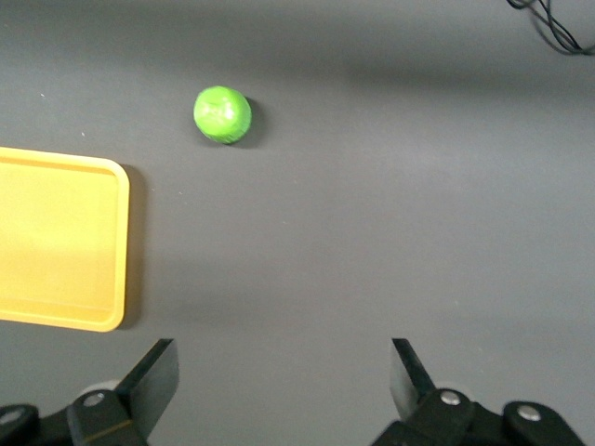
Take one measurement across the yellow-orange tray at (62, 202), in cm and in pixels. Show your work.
True size: about 26.1 cm
Opposite edges: (58, 325), (65, 156)
Size in the image = sqrt((65 - 58)^2 + (325 - 156)^2) = 169 px
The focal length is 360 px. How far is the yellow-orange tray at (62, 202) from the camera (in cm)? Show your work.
Distance from the camera = focal length * true size / size in the image = 360 * 26.1 / 169 = 55.6 cm
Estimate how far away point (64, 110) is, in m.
0.536
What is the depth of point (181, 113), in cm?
53.0
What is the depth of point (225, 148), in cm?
53.4
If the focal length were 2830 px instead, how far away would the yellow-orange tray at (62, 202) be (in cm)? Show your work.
Distance from the camera = focal length * true size / size in the image = 2830 * 26.1 / 169 = 437.1 cm
